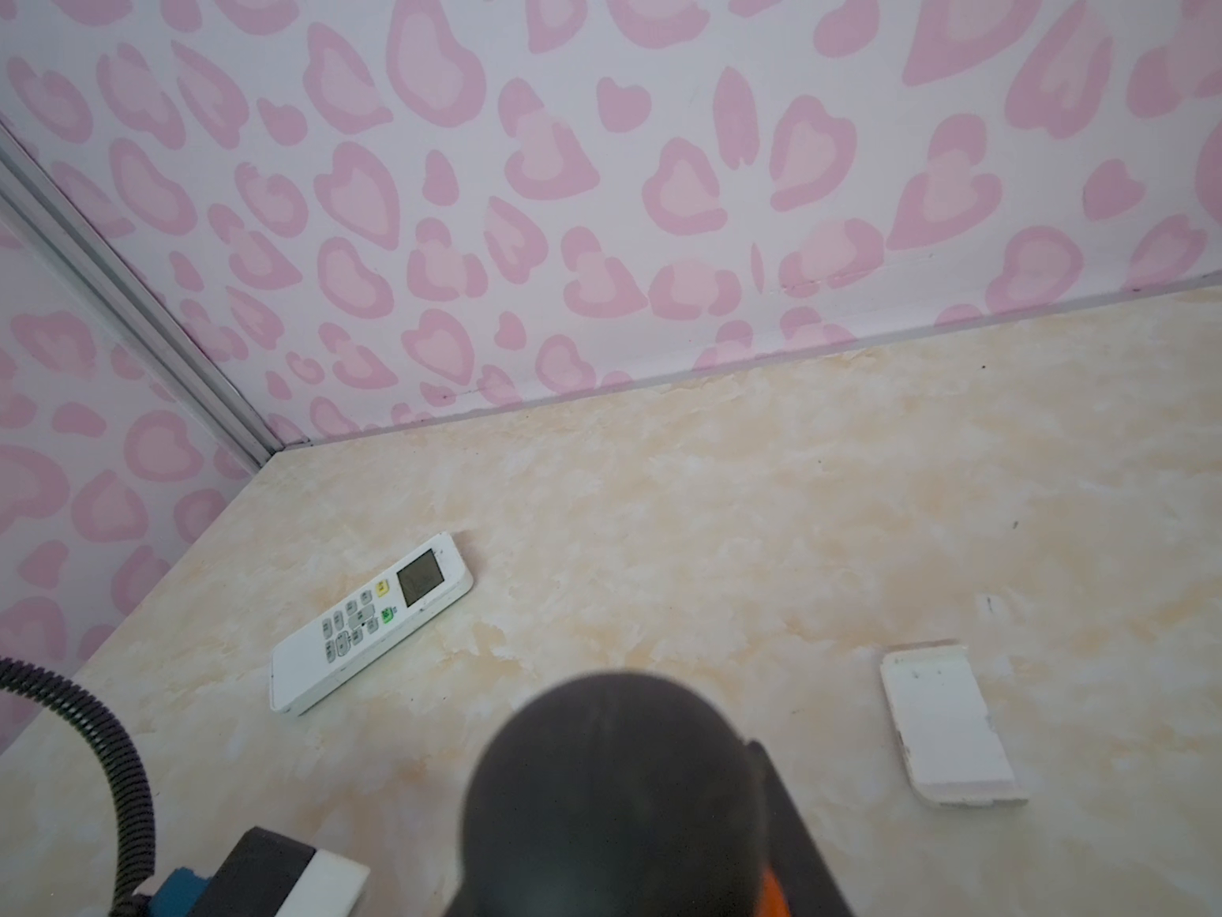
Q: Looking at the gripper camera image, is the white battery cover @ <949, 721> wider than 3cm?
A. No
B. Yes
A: B. Yes
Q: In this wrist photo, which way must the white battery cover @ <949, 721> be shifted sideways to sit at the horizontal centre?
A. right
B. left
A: B. left
